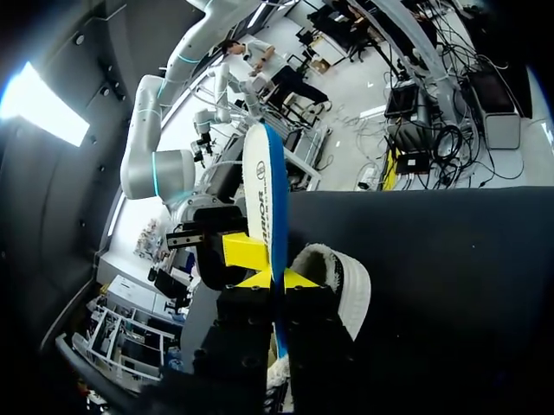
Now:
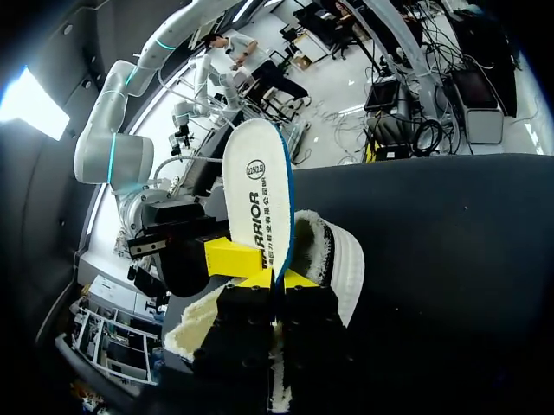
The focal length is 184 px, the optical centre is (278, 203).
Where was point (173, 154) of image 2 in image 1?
[196, 160]
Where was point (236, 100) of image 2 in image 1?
[257, 107]
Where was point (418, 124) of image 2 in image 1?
[438, 130]
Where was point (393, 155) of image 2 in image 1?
[414, 162]
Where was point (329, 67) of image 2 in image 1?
[347, 69]
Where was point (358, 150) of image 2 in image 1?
[380, 156]
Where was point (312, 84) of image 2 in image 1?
[332, 88]
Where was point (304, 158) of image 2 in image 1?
[326, 164]
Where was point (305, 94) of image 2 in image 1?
[326, 99]
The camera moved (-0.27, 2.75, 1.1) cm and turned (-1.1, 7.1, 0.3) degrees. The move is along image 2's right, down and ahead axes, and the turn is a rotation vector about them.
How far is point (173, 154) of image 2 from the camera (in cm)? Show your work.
Match in image 1: (196, 160)
Lens distortion: too large to triangulate
Estimated depth ≈ 168.7 cm
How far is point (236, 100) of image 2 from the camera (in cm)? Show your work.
Match in image 1: (257, 107)
Lens distortion: too large to triangulate
Estimated depth ≈ 157.5 cm
